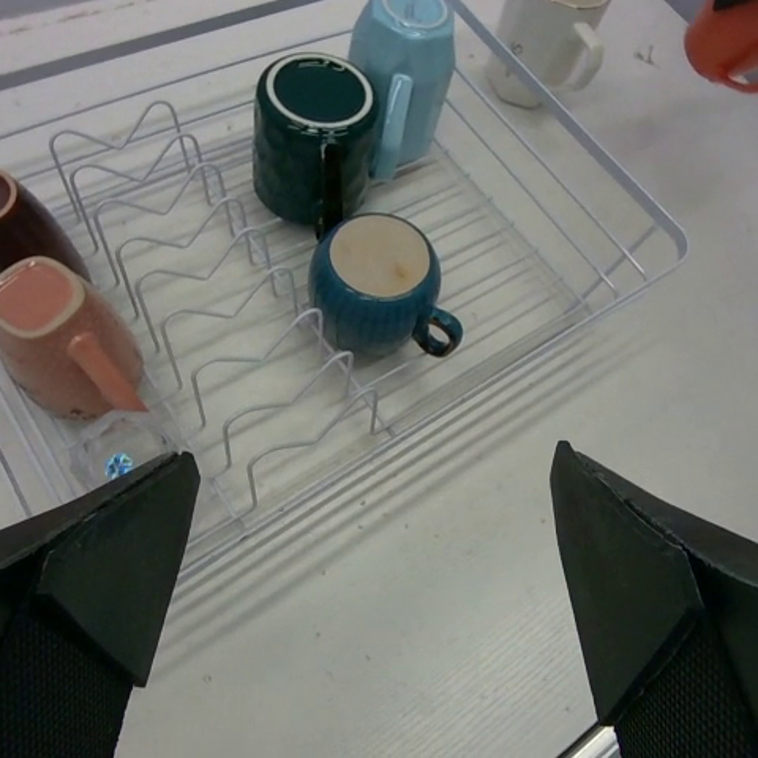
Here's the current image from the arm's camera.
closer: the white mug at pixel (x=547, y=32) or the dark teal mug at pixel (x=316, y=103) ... The dark teal mug
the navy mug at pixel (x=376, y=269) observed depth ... 37.3 cm
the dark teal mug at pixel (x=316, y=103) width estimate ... 8.1 cm
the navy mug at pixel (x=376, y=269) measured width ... 7.8 cm
